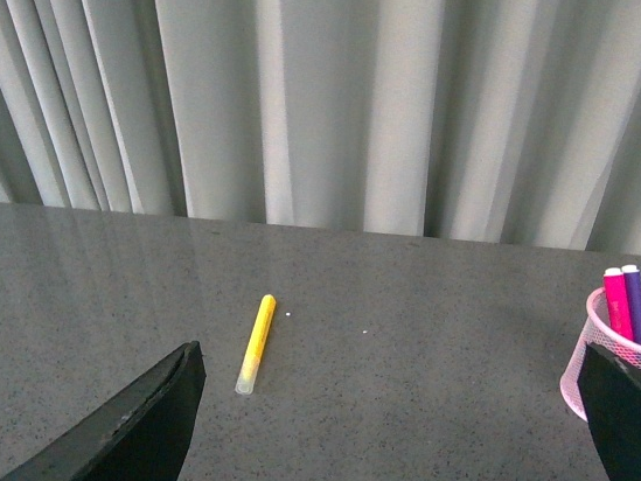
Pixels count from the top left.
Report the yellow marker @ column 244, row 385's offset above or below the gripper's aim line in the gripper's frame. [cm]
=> down by 23.4 cm
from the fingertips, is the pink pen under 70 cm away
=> yes
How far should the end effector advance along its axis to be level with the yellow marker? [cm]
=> 22.9 cm
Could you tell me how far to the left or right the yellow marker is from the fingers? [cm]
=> left by 9.8 cm
